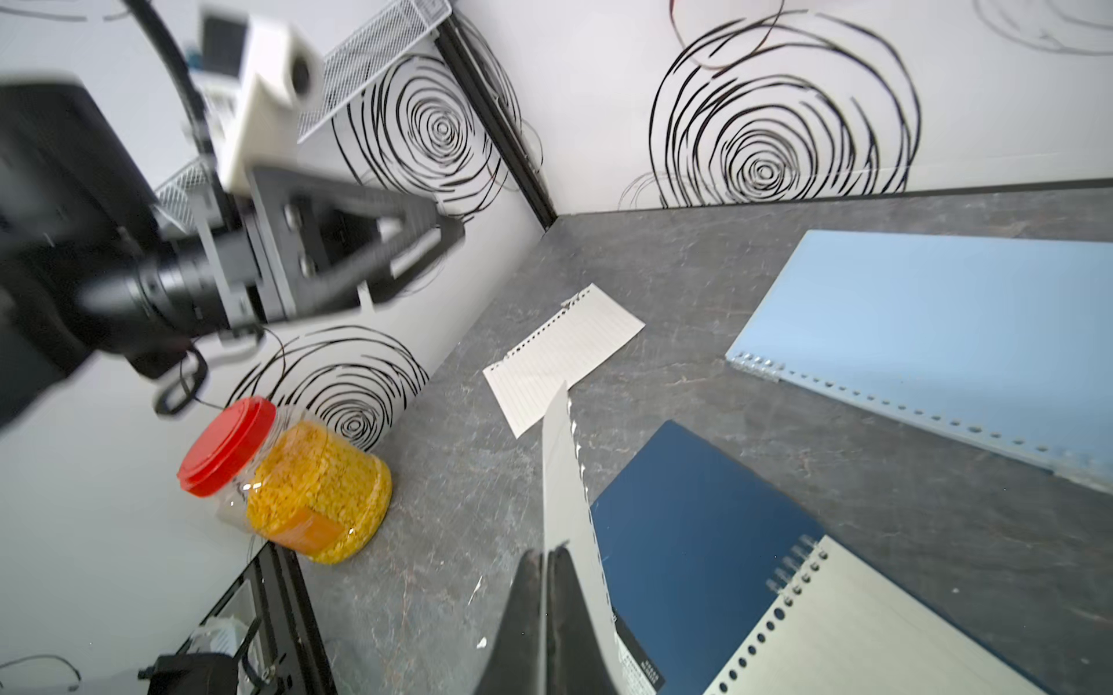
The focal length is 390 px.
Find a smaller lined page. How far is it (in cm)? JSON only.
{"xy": [593, 326], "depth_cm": 52.9}
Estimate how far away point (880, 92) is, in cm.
39.6
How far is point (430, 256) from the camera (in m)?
0.249
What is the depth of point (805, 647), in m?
0.244
